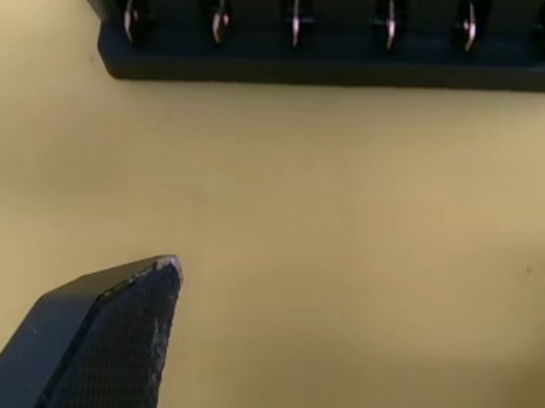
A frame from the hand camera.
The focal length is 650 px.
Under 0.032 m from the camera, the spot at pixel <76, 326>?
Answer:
No.
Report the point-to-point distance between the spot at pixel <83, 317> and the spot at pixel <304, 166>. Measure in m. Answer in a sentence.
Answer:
From the spot at pixel <83, 317> to the spot at pixel <304, 166> it is 0.070 m.
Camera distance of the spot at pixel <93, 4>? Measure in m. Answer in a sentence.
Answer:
The camera depth at the spot at pixel <93, 4> is 0.144 m.
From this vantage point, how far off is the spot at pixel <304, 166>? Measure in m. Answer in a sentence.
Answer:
In this image, the depth of the spot at pixel <304, 166> is roughly 0.134 m.
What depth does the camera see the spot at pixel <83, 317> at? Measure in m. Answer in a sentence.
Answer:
In camera coordinates, the spot at pixel <83, 317> has a depth of 0.073 m.
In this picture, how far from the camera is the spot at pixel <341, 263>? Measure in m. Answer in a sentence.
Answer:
The camera sees the spot at pixel <341, 263> at a depth of 0.124 m.
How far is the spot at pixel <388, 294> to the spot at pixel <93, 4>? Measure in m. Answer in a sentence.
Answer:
The distance of the spot at pixel <388, 294> from the spot at pixel <93, 4> is about 0.087 m.
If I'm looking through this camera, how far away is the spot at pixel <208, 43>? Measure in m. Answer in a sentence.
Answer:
The distance between the lens and the spot at pixel <208, 43> is 0.136 m.
